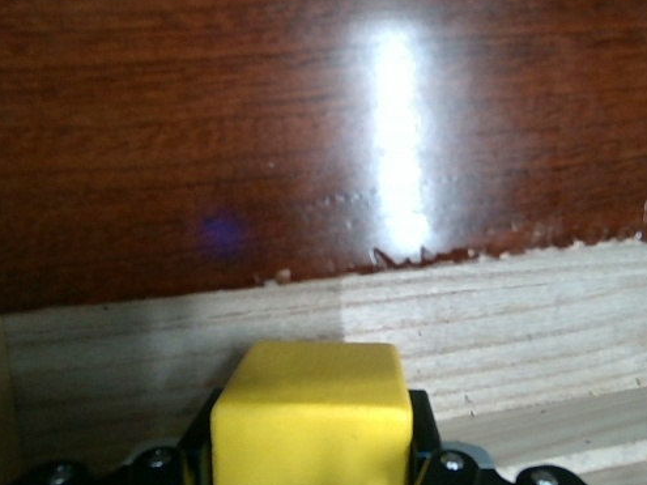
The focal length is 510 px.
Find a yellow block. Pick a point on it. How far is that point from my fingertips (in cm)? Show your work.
Where the fingertips would meet: at (322, 417), depth ~ 16.4 cm
Yellow block: at (310, 420), depth ~ 12.4 cm
Ahead = object depth - fingertip depth = 12.4 - 16.4 = -4.0 cm
Right of the fingertips ~ 0.0 cm
Down from the fingertips ~ -1.4 cm
Straight-line distance = sqrt(ahead**2 + right**2 + down**2) = sqrt((-4.0)**2 + 0.0**2 + (-1.4)**2) = 4.2 cm
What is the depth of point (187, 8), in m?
0.10
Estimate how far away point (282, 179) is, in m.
0.11
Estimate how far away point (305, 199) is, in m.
0.11
